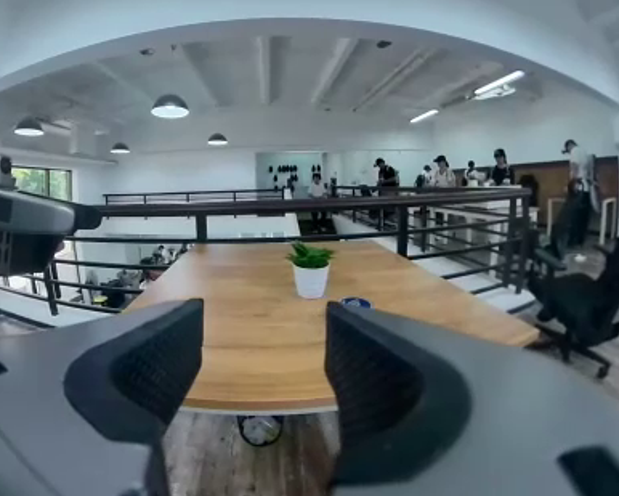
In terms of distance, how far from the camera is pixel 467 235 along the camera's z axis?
3.273m

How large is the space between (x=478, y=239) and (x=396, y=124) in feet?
15.425

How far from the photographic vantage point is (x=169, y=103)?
238.3 centimetres

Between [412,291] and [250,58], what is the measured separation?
4952 mm

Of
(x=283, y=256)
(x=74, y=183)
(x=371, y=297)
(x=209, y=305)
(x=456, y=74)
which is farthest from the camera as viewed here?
(x=74, y=183)

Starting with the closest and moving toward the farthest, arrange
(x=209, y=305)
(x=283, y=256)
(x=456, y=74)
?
1. (x=209, y=305)
2. (x=283, y=256)
3. (x=456, y=74)

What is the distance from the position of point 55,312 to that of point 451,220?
16.744ft

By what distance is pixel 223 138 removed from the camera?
212.29 inches

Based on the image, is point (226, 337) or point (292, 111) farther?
point (292, 111)

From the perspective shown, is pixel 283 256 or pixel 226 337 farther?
pixel 283 256

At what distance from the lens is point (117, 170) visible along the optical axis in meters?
5.211

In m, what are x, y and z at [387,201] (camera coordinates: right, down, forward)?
(0.495, -0.278, 1.511)

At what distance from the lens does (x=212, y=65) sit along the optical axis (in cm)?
361.1

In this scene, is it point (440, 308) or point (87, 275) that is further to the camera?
point (87, 275)

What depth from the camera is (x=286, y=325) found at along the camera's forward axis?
59.7 cm

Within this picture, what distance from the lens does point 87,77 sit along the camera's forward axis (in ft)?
8.735

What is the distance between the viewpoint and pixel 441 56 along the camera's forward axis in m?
3.480

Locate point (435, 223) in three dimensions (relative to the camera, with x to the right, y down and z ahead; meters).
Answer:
(1.862, -0.291, 3.497)

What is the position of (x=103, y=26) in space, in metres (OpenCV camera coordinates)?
(-1.382, -1.458, 0.822)

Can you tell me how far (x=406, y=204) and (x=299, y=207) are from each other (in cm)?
70.2

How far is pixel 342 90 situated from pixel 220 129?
336.0cm

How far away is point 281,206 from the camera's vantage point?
1.382 m

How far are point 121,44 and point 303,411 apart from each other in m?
2.137
